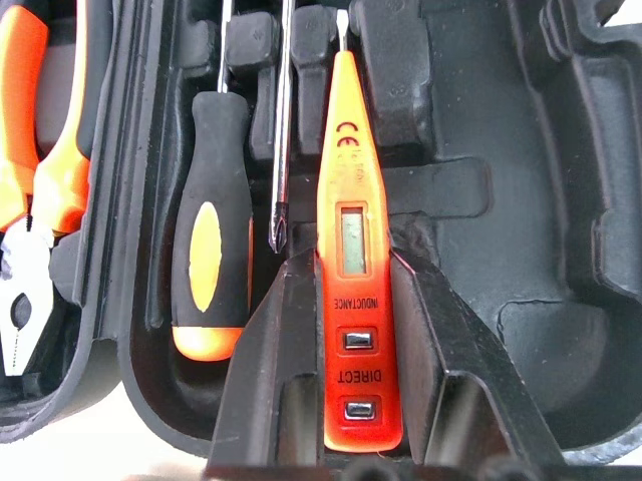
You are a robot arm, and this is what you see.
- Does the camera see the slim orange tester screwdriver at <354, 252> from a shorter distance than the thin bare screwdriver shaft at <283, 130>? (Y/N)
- Y
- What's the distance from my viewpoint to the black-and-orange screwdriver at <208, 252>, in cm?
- 11.4 centimetres
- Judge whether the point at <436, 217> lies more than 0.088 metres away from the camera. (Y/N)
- Y
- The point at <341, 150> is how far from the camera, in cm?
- 9.9 centimetres
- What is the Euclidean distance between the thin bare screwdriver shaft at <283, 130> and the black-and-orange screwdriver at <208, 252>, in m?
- 0.043 metres
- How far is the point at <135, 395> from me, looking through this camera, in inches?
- 4.2 inches
